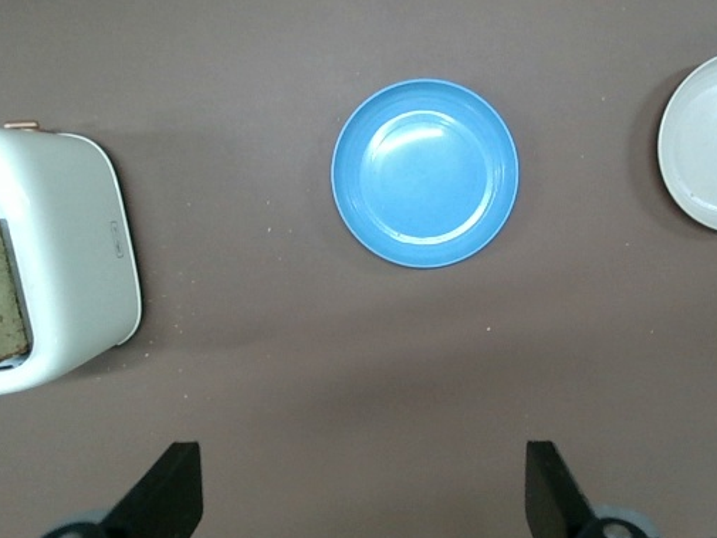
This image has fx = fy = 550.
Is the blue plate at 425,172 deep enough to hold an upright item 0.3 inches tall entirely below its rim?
yes
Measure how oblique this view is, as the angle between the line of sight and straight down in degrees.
10
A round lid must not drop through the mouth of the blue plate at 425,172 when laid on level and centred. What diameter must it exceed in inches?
7.2
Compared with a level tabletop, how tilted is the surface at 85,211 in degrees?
90
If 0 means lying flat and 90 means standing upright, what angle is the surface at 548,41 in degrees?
0
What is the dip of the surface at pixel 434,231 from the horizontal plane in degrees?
4
